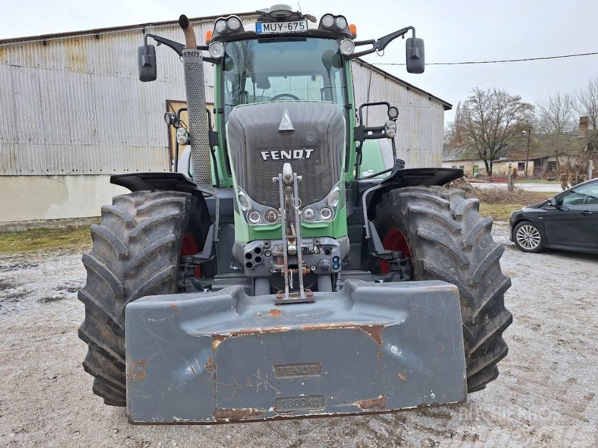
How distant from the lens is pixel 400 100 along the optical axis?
61.5 ft

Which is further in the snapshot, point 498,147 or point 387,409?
point 498,147

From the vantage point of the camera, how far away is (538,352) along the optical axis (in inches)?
150

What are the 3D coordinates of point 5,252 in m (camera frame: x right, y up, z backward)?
(-6.36, -0.61, -9.26)

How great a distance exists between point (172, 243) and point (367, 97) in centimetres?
1617

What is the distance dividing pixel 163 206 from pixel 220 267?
681mm

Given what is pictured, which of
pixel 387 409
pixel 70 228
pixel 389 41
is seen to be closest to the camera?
pixel 387 409

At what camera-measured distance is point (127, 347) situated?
1854 mm

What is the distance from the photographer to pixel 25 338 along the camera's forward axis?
4306 mm

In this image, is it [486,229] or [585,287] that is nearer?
[486,229]

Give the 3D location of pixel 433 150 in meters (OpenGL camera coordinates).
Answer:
(6.29, 3.46, -19.96)

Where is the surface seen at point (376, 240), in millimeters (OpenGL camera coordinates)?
(582, -124, -3202)

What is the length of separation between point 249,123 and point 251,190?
0.42 metres

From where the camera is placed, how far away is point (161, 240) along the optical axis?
2.53 meters

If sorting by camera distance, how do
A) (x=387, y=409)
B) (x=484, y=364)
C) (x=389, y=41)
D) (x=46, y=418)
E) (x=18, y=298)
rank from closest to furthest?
(x=387, y=409), (x=484, y=364), (x=46, y=418), (x=389, y=41), (x=18, y=298)

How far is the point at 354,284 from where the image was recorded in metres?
2.09

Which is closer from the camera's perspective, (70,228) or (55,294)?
(55,294)

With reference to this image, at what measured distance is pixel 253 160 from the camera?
2.67 meters

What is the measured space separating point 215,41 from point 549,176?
170 ft

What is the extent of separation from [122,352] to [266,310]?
89 cm

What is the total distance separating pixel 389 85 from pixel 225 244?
54.6 feet

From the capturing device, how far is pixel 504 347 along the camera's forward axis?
2475mm

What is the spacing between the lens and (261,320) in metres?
1.90
